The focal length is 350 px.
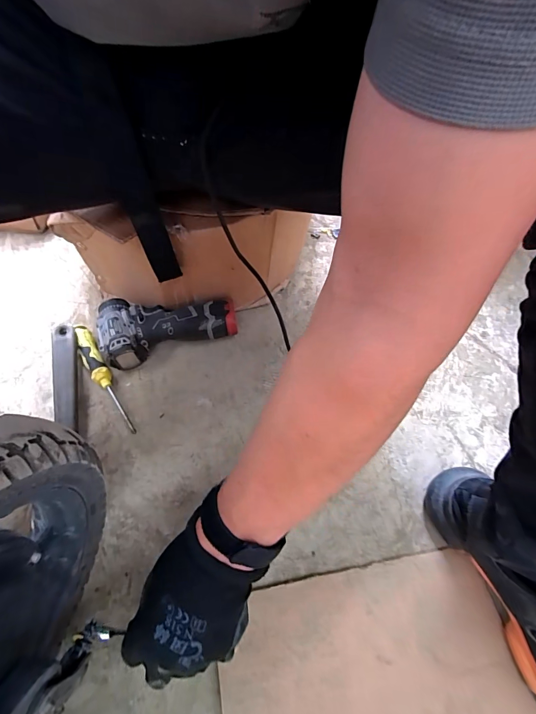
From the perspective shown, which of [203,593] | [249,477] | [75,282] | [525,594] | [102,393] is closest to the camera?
[249,477]

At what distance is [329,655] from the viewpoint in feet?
1.182

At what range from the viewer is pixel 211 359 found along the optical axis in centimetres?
53.2

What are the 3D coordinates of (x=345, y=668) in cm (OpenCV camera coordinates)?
(7.6, 30.6, 35.5)

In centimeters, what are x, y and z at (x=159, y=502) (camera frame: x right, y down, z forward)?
(-13.6, 18.0, 44.0)

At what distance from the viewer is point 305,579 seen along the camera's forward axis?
0.393 meters

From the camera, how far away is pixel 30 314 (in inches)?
22.69

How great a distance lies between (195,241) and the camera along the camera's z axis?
0.436 m

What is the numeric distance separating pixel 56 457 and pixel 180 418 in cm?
26.6

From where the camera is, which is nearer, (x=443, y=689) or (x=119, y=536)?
(x=443, y=689)

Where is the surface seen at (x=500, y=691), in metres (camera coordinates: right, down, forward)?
(0.222, 0.319, 0.348)

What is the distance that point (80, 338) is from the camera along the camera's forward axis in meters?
0.521

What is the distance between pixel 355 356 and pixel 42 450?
0.628 ft

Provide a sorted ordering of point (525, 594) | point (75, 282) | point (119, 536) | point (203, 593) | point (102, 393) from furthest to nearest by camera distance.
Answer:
point (75, 282)
point (102, 393)
point (119, 536)
point (525, 594)
point (203, 593)

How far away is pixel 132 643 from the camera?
261 mm

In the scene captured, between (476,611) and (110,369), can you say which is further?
(110,369)

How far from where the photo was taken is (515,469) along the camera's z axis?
11.14 inches

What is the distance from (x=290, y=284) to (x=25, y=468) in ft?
1.555

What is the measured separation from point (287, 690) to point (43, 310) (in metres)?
0.605

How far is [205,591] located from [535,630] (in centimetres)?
29.5

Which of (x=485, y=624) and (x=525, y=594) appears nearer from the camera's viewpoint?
(x=525, y=594)

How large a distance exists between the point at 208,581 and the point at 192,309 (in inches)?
13.93

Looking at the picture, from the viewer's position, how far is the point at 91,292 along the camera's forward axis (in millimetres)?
598
